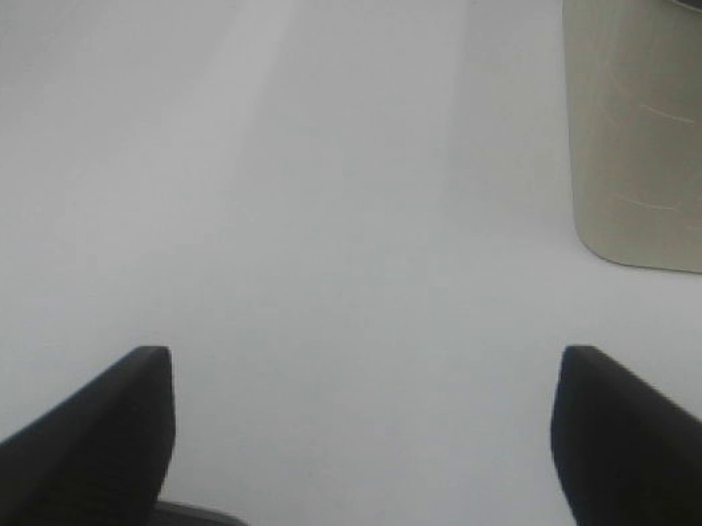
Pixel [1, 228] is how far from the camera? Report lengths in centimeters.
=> I'd say 46.6 cm.
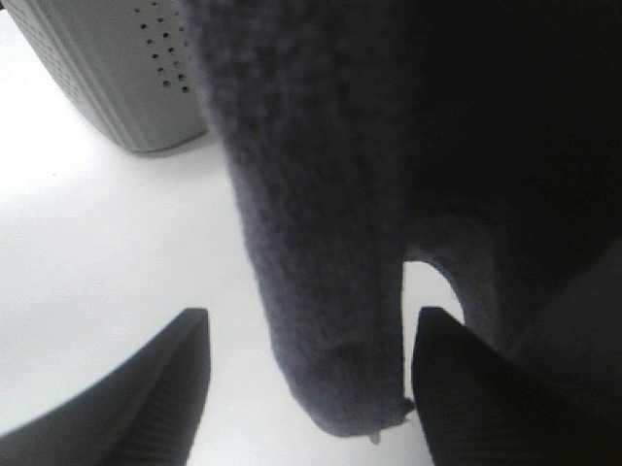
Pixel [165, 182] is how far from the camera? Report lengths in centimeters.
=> I'd say 29.0 cm.
